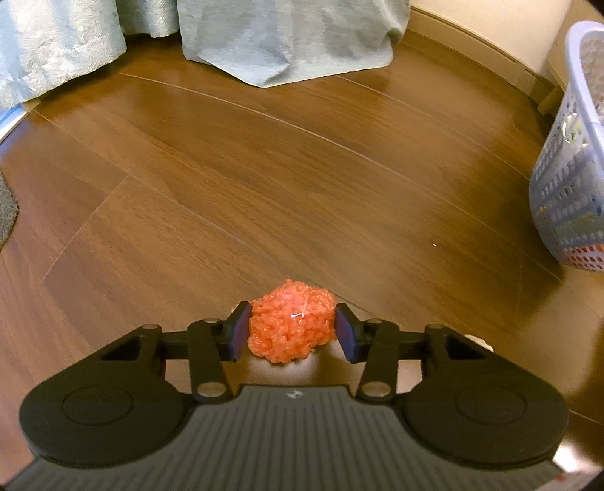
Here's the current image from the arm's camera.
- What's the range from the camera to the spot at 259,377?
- 17.2 cm
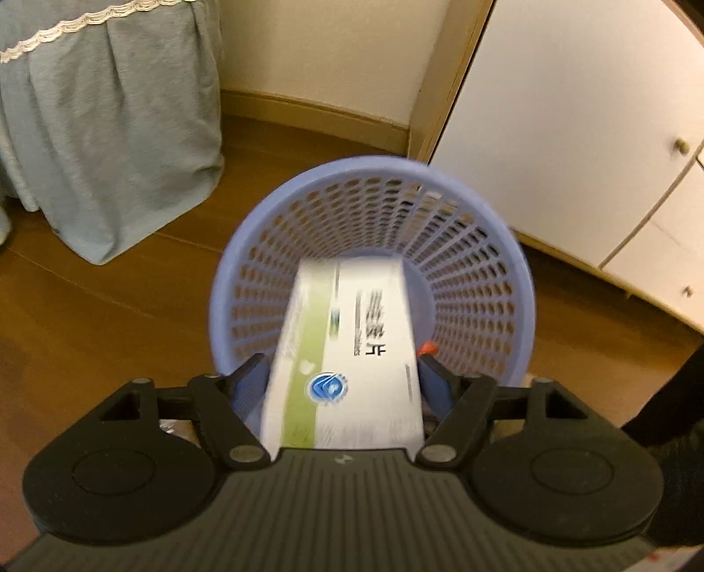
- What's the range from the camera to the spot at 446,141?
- 36.6 cm
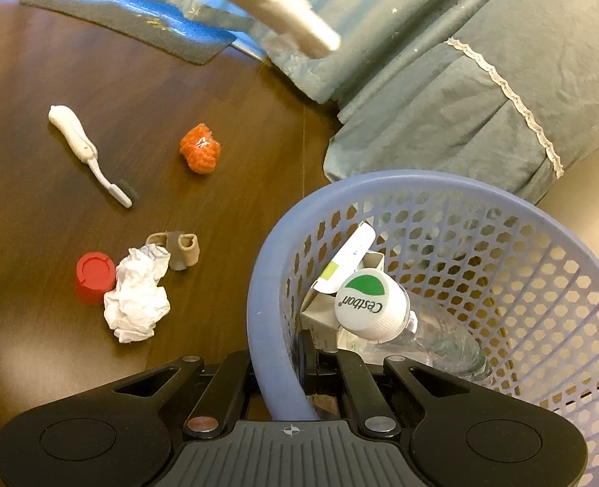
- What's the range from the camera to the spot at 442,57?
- 49.5 cm
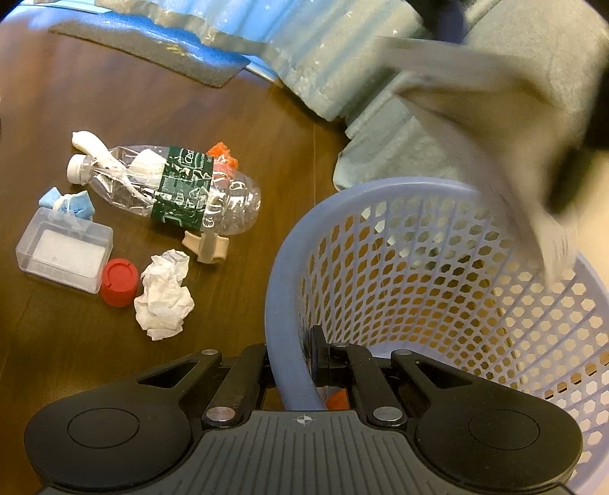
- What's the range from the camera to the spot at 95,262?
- 21.9 cm
